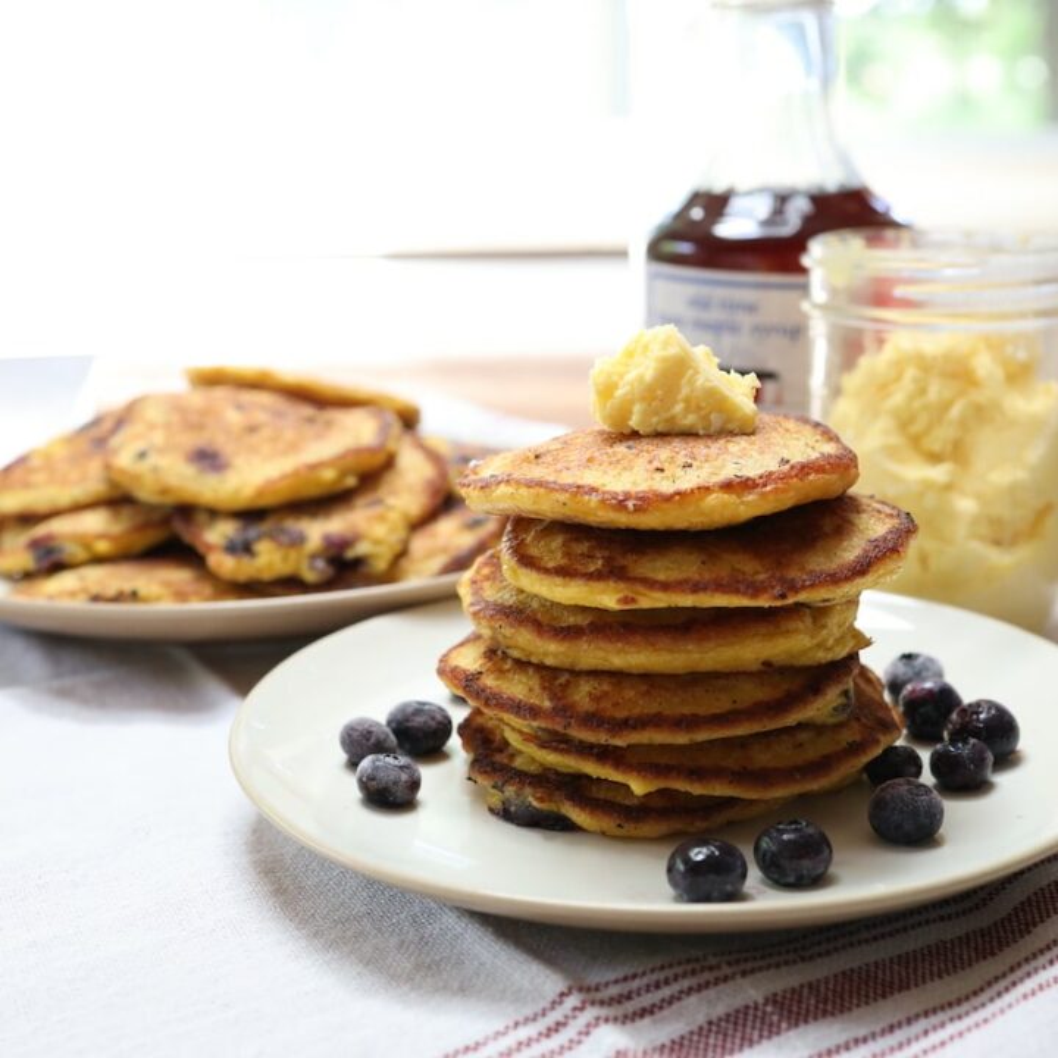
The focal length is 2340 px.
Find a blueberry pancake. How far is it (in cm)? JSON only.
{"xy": [644, 697], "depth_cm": 44.7}
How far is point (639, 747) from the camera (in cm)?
45.1
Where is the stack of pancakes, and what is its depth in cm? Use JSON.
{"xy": [672, 626], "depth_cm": 44.6}
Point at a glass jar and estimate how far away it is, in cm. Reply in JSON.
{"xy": [949, 401], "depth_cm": 56.8}
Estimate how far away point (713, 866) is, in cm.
41.6
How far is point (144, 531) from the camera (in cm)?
59.7
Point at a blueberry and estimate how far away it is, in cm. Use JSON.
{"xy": [706, 870], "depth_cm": 41.6}
